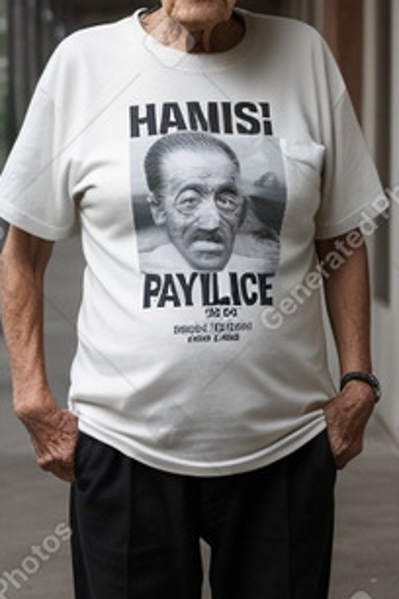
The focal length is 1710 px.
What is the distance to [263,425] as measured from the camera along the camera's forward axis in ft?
9.65

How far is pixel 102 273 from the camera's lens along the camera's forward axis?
2.96m

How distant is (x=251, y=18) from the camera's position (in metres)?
3.05

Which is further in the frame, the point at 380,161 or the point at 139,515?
the point at 380,161

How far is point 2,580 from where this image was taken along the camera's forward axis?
6.02 metres

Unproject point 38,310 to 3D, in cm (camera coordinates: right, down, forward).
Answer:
(-29, 2, 312)

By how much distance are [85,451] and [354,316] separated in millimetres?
564

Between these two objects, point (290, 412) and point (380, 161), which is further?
point (380, 161)

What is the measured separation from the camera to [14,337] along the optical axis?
309 centimetres

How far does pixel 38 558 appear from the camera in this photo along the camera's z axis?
20.8ft

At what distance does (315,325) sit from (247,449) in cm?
26

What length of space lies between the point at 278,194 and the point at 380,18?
7.25 meters

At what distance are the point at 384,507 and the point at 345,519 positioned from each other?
264 mm

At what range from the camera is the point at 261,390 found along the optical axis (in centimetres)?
293

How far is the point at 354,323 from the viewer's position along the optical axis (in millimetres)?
3163

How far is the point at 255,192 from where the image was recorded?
114 inches

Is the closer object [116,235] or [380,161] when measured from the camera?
[116,235]

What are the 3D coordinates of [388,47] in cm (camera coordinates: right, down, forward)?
(108, -144, 986)

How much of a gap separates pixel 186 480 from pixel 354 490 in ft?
15.3

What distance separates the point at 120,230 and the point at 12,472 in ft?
17.7

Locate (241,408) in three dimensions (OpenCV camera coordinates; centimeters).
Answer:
(7, 18, 292)
